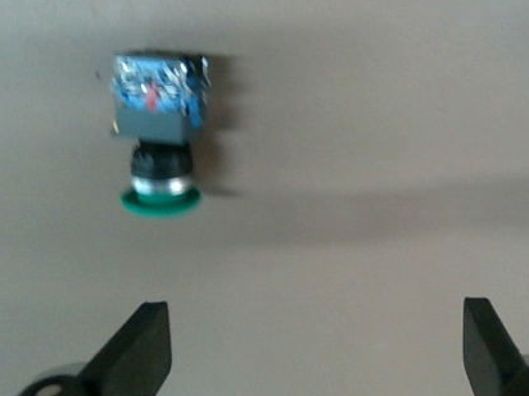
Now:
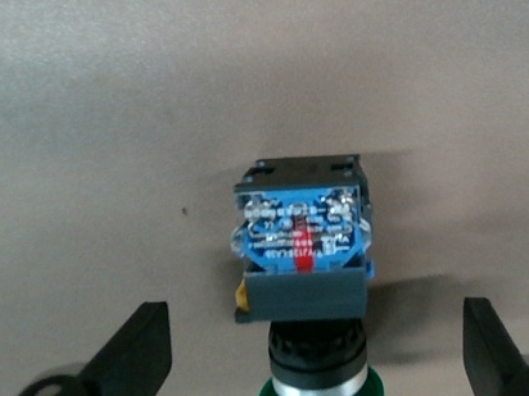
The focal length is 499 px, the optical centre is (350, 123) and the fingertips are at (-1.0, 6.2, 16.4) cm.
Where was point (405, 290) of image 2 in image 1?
[229, 149]
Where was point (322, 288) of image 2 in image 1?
[159, 123]
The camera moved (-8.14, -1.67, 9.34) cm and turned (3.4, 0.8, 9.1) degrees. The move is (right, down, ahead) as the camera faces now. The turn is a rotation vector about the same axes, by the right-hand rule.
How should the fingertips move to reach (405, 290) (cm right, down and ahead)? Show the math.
Match in image 1: (229, 149)
Lens distortion: small
Corrected for the turn = (229, 149) rotated by (-3.4, -0.8, -9.1) degrees = (229, 198)
Parallax in x = 229 - 405 = -176 px
Pixels from centre = 229 - 350 = -121 px
Depth = (focal length * move right - pixels from centre * move ahead) / parallax = (499 * (-8.14) - (-121) * 9.34) / (-176) = (-4061.86 - (-1130.14)) / (-176) = -2931.72 / (-176) = 16.7 cm
Right of the camera = (x - centre x) * depth / focal length = (405 - 350) * 16.7 / 499 = 1.8 cm
Down from the camera = (y - centre y) * depth / focal length = (290 - 123) * 16.7 / 499 = 5.6 cm
From the fingertips = (right, down, depth) - fingertips = (1.8, 5.6, 16.7) - (-1.0, 6.2, 16.4) = (2.8, -0.6, 0.3) cm
Would the fingertips close on that exact spot? maybe
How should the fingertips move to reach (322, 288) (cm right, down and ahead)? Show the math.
Match in image 1: (159, 123)
Lens distortion: small
Corrected for the turn = (159, 123) rotated by (-3.4, -0.8, -9.1) degrees = (155, 184)
Parallax in x = 155 - 322 = -167 px
Pixels from centre = 155 - 350 = -195 px
Depth = (focal length * move right - pixels from centre * move ahead) / parallax = (499 * (-8.14) - (-195) * 9.34) / (-167) = (-4061.86 - (-1821.3)) / (-167) = -2240.56 / (-167) = 13.4 cm
Right of the camera = (x - centre x) * depth / focal length = (322 - 350) * 13.4 / 499 = -0.8 cm
Down from the camera = (y - centre y) * depth / focal length = (288 - 123) * 13.4 / 499 = 4.4 cm
From the fingertips = (right, down, depth) - fingertips = (-0.8, 4.4, 13.4) - (-1.0, 6.2, 16.4) = (0.2, -1.8, -3.0) cm
Would the fingertips close on that exact spot? no
